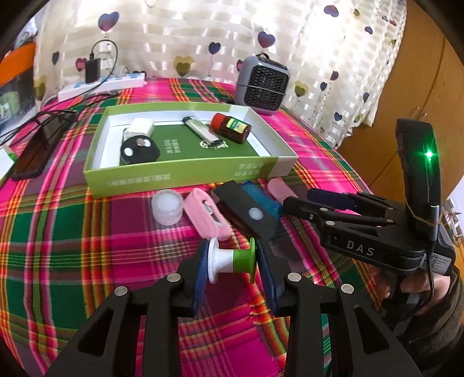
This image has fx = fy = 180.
Operator: If the white charger tows the brown bottle @ (230, 128) behind it, which way is the pair heading in the image, right or left?
(A) left
(B) right
Robot: A
Operator: Suppose a depth sensor's output is colored so far things are bright and near things are dark. Which of the black key fob or the power strip shows up brighter?
(A) the black key fob
(B) the power strip
Robot: B
Operator: Should a rope on the white charger be pulled rightwards to centre it in the frame?
(A) yes
(B) no
Robot: A
Operator: To widen the gap between the white button @ (256, 213) and the power strip by nudging only the power strip, which side of the power strip do you touch, right or left, in the camera's view?
(A) left
(B) right
Robot: B
Operator: Would a depth camera at this viewpoint give the power strip a lesser depth reading than the blue block @ (262, 197)?
(A) no
(B) yes
Robot: A
Operator: After a horizontal mirror of the image, is the power strip found to the left or right of the lighter?
(A) left
(B) right
Robot: B
